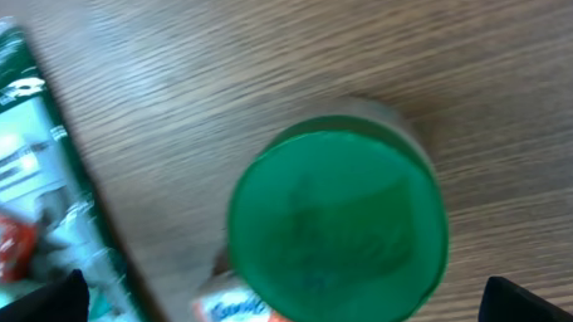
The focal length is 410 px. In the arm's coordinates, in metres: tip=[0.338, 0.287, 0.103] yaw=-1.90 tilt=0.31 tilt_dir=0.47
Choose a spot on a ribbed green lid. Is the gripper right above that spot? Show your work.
Ribbed green lid: at (339, 218)
Spot straight below the gripper: (304, 245)
Gap right in the picture ≈ 0.010 m
Gap up in the picture ≈ 0.010 m
Picture right, in the arm's axes = (cos(yaw), sin(yaw)) = (cos(-1.90), sin(-1.90)) = (-0.323, -0.946)
Picture up, in the arm's axes = (-sin(yaw), cos(yaw)) = (0.946, -0.323)
Move = gap right × picture right + gap up × picture up = 0.010 × (-0.323, -0.946) + 0.010 × (0.946, -0.323) = (0.006, -0.013) m
New position = tip + move = (0.338, 0.287) + (0.006, -0.013) = (0.344, 0.274) m
Distance to move = √(0.006² + (-0.013)²) = 0.014 m
Lined up (within 0.02 m)? 0.014 < 0.02, so yes
